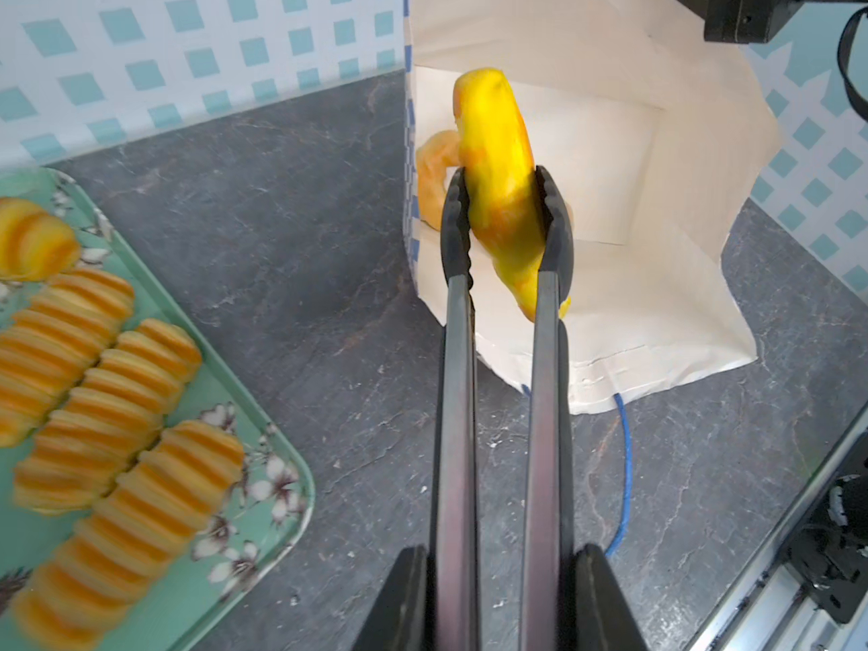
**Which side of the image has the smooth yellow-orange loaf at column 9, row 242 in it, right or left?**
left

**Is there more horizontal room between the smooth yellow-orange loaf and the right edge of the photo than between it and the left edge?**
yes

